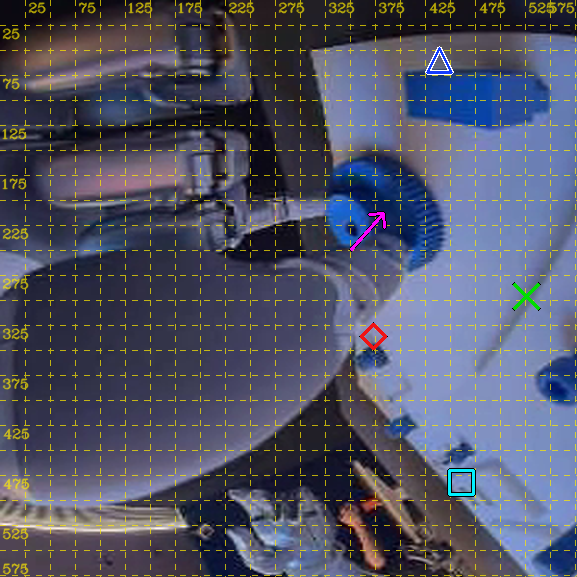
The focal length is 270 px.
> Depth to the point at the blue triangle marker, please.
about 6.3 centimetres
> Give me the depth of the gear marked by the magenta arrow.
about 11.1 centimetres
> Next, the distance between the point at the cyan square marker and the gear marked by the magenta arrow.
about 27.1 centimetres
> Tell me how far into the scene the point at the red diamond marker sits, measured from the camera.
about 23.6 centimetres
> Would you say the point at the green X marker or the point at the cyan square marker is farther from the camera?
the point at the cyan square marker
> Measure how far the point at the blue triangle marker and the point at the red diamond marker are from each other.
about 21.0 centimetres
